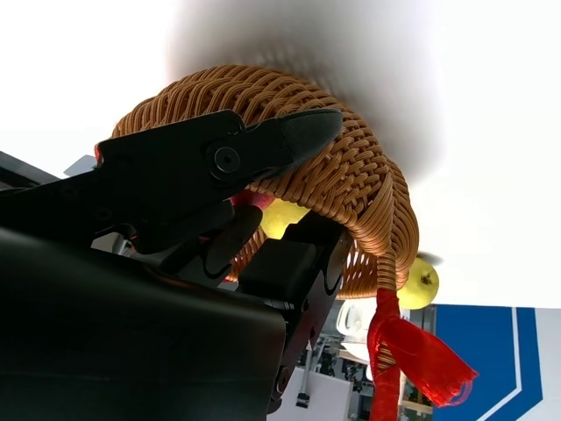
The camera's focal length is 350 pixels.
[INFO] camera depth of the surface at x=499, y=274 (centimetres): 39
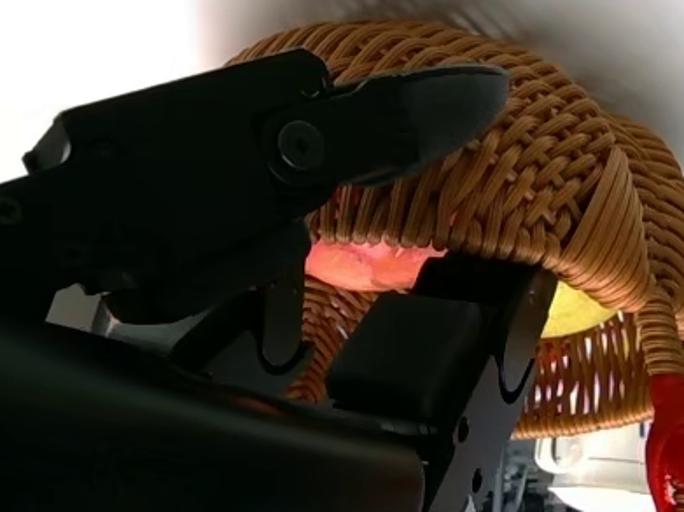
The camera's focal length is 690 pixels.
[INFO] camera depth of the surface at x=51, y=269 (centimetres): 8
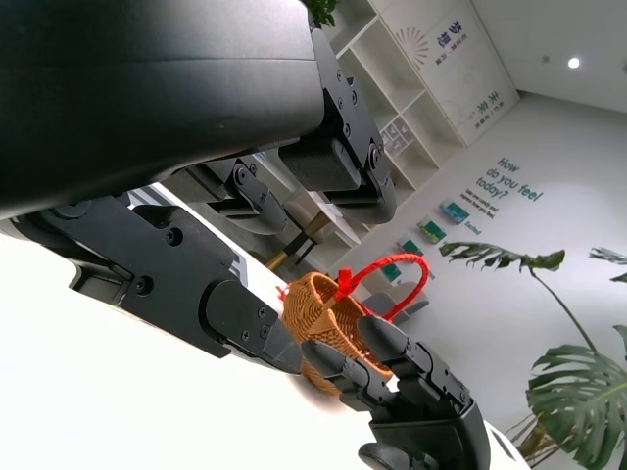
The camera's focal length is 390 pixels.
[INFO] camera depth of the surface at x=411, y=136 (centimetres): 396
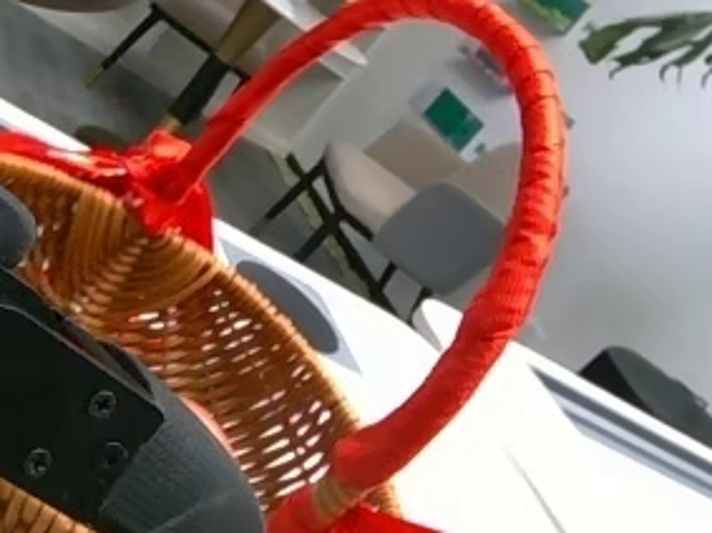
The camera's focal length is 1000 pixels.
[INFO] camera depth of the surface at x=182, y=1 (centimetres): 320
